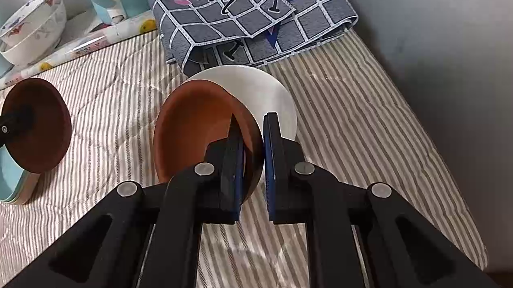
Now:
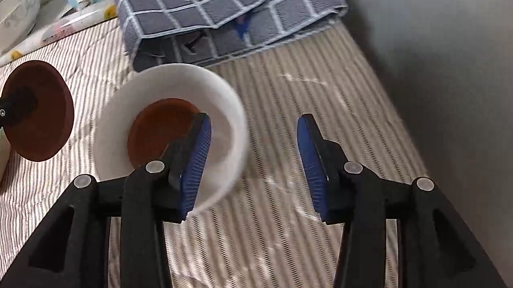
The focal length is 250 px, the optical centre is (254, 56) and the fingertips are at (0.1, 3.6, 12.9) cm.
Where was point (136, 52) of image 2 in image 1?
[187, 58]
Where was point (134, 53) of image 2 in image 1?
[186, 59]
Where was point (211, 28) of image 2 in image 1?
[247, 37]
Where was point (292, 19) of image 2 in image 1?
[314, 29]
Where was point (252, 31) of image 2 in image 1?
[281, 40]
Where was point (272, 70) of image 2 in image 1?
[301, 72]
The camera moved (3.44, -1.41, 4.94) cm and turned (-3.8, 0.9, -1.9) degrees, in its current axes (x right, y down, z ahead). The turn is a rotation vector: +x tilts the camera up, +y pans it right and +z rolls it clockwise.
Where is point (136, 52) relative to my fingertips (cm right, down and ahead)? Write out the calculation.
Match in image 1: (187, 58)
Lens distortion: too large to triangulate
Depth ~ 22.9 cm
Right of the camera ~ -11.7 cm
Down from the camera ~ -0.5 cm
From the fingertips = (right, down, depth) - fingertips = (-11.7, -0.5, 22.9) - (0.1, 3.6, 12.9) = (-11.8, -4.1, 10.0) cm
Between the fingers? no
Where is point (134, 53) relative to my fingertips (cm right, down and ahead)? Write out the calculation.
Match in image 1: (186, 59)
Lens distortion: too large to triangulate
Depth ~ 21.5 cm
Right of the camera ~ -11.2 cm
Down from the camera ~ -0.4 cm
From the fingertips = (right, down, depth) - fingertips = (-11.2, -0.4, 21.5) - (0.1, 3.6, 12.9) = (-11.3, -4.0, 8.6) cm
Between the fingers? no
